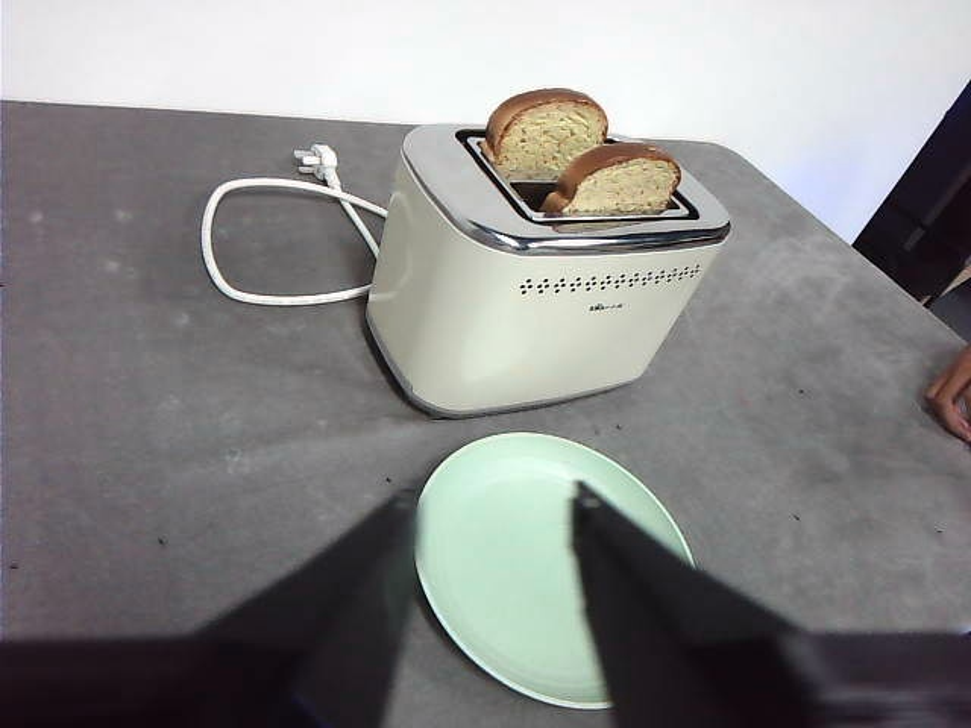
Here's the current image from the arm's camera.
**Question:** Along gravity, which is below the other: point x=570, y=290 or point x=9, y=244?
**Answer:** point x=9, y=244

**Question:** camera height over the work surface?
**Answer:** approx. 39.4 cm

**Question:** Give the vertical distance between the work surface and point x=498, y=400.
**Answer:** approx. 3.0 cm

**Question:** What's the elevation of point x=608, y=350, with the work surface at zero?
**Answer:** approx. 7.4 cm

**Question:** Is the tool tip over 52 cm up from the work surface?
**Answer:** nope

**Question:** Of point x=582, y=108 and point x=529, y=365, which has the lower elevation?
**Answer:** point x=529, y=365

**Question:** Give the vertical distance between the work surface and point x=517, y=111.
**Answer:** approx. 21.3 cm

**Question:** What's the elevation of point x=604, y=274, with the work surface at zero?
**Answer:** approx. 15.5 cm

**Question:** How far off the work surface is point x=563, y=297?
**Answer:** approx. 13.7 cm

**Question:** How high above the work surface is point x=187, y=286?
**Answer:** approx. 0.0 cm

